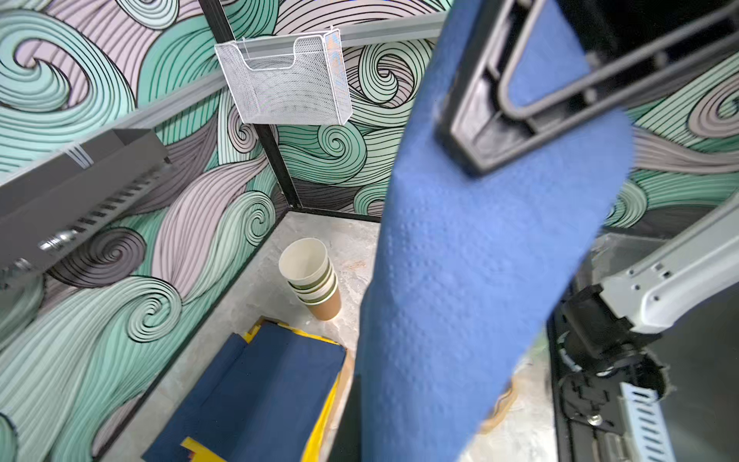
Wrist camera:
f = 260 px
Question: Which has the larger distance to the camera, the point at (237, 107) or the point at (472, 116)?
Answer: The point at (237, 107).

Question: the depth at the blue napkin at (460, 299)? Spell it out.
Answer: Five centimetres.

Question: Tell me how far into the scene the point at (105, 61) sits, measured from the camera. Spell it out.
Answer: Forty-three centimetres.

